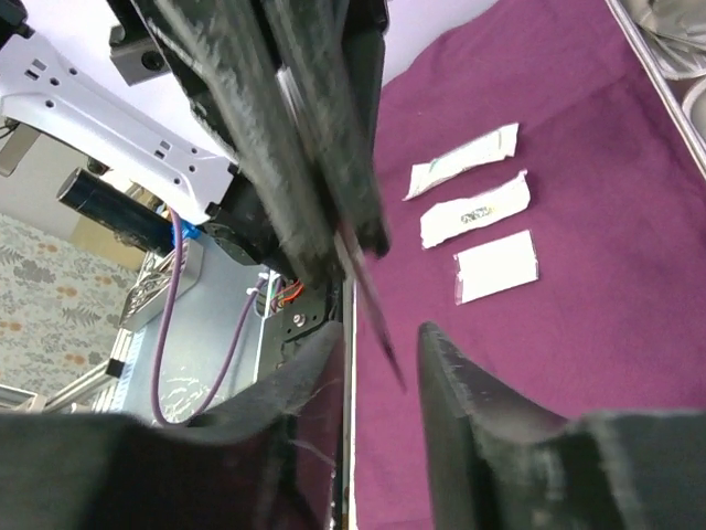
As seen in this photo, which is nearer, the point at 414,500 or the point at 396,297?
the point at 414,500

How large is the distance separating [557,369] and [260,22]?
297 millimetres

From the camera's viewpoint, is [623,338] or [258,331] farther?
[258,331]

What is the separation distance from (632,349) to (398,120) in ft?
1.359

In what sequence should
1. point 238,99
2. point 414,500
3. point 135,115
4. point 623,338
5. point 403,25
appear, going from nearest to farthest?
point 238,99 → point 623,338 → point 414,500 → point 135,115 → point 403,25

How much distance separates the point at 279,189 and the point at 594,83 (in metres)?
0.426

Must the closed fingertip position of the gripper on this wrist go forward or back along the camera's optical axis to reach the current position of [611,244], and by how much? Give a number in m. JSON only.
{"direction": "forward", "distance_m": 0.178}

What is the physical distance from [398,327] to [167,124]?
553 millimetres

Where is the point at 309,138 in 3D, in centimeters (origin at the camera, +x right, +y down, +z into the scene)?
(-0.7, -2.1, 8.2)

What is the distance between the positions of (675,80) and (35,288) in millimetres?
2394

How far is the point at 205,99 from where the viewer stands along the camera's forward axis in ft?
0.430

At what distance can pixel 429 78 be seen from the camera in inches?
23.73

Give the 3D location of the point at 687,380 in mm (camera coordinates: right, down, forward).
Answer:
(189, 65, 255)

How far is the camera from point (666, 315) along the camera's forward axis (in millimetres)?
279

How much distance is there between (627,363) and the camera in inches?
11.10

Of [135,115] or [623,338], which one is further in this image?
[135,115]

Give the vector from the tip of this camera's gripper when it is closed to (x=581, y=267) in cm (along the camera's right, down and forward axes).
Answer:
(15.7, -1.8, 18.5)

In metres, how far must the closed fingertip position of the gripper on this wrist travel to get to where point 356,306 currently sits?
0.337

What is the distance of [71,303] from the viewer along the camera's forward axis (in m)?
2.178

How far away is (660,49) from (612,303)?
229 mm

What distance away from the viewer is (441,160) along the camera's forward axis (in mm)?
499

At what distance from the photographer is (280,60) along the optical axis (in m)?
0.083

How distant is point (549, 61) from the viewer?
464mm

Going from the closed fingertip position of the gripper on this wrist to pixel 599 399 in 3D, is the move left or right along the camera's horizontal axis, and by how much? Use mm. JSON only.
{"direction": "right", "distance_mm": 144}

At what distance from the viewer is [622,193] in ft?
1.115

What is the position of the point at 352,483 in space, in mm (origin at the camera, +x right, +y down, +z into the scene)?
(0, 177, 384)

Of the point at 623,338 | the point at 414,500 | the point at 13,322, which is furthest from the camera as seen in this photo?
the point at 13,322
